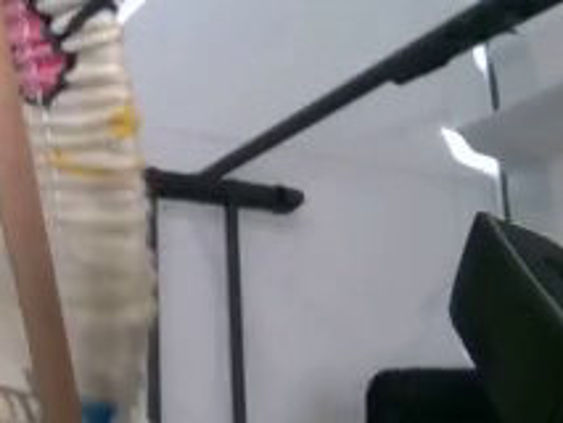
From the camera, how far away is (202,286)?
1325mm

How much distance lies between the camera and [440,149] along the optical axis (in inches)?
66.35

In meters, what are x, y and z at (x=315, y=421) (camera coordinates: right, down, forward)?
(0.051, 0.335, 1.388)

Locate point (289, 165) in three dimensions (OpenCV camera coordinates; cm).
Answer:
(0.7, -7.7, 148.4)

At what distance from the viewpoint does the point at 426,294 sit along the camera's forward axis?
158.1 cm

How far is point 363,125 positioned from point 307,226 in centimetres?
23.4

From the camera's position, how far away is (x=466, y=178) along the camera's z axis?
1.71 meters

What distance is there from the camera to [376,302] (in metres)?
1.51

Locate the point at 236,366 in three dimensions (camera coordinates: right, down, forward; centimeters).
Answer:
(-7.0, 23.8, 132.5)

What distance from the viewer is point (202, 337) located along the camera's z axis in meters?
1.30

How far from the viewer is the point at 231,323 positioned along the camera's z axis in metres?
1.34

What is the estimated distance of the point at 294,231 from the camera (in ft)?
4.78

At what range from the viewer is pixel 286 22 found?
5.074 feet
